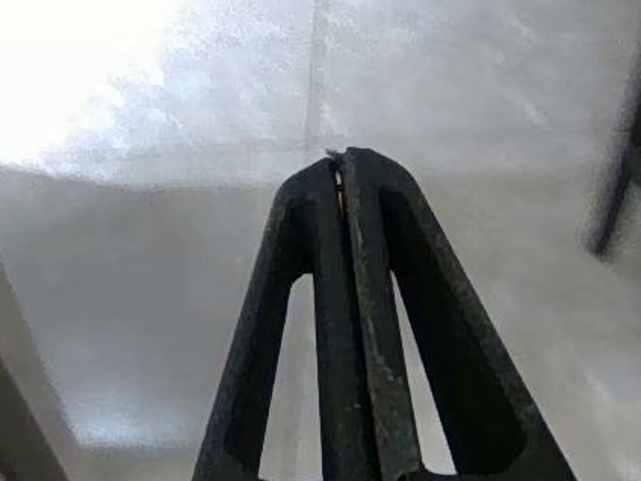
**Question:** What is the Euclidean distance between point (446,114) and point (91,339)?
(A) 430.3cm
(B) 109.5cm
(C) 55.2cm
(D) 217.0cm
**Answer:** C

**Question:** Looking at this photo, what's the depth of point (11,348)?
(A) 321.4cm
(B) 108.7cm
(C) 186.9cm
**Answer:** B

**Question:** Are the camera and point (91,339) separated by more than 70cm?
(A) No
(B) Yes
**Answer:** B

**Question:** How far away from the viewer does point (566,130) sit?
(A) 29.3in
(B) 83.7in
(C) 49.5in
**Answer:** C

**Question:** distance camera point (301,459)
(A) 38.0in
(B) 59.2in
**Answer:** A

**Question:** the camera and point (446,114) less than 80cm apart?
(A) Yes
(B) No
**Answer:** B

